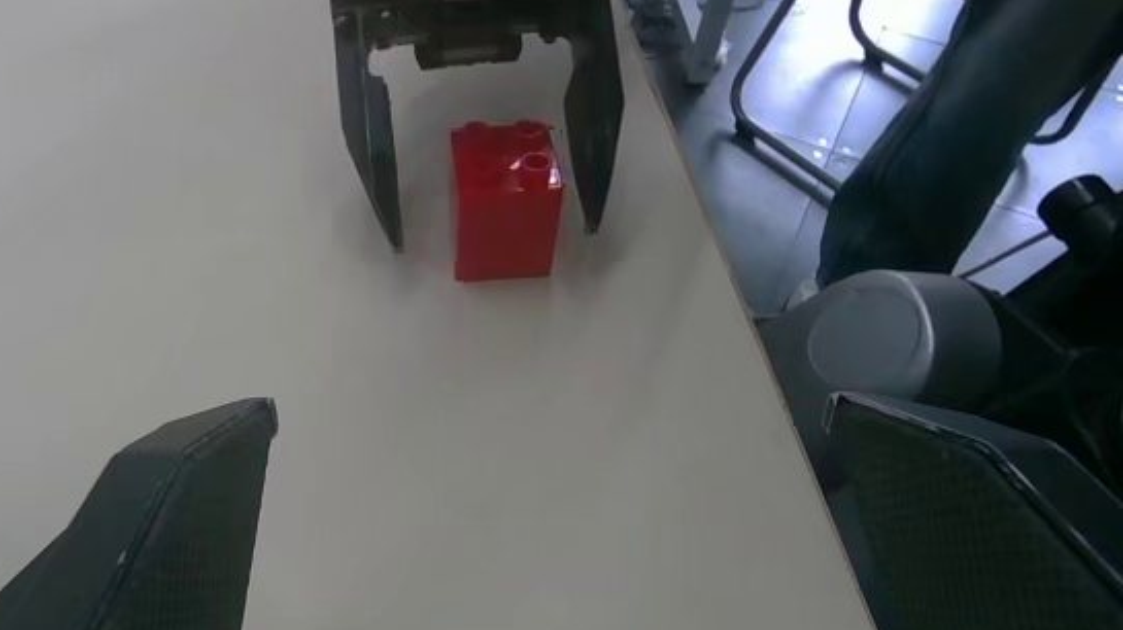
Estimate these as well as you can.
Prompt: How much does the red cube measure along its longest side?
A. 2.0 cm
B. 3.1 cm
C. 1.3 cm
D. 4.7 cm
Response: D.

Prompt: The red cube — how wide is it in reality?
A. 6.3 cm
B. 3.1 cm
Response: B.

